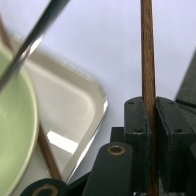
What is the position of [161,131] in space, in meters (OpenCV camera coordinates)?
(0.026, 0.014, 0.085)

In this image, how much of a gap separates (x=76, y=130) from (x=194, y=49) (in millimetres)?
165

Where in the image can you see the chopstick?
(148, 57)

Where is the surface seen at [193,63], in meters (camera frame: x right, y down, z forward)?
(0.462, -0.168, 0.999)

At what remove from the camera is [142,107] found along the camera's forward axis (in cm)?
9.7

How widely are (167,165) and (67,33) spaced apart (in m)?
0.183

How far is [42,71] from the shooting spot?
0.205m

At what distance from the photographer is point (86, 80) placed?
192 millimetres

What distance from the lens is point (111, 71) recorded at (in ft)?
0.708

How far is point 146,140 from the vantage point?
0.252 ft

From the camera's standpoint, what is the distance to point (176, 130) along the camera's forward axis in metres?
0.077

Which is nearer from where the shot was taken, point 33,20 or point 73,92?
point 73,92

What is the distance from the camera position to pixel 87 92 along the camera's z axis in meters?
0.198

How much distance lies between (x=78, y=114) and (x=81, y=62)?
54 mm

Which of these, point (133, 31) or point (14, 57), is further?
point (133, 31)

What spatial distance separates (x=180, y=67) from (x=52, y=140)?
5.95 inches

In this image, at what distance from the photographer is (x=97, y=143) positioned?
18.6cm

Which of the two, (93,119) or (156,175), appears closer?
(156,175)
